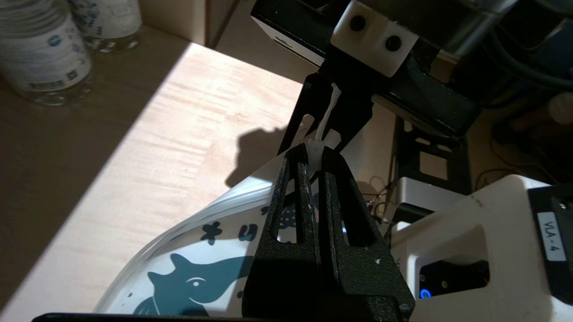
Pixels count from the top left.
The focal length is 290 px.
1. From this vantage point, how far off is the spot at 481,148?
141.1 cm
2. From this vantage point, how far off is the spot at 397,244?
44.0 cm
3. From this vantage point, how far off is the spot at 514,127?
145.9 cm
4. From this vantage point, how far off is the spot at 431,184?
51.6 cm
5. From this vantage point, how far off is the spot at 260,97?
34.3 cm
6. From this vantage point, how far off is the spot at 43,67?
23.8 cm
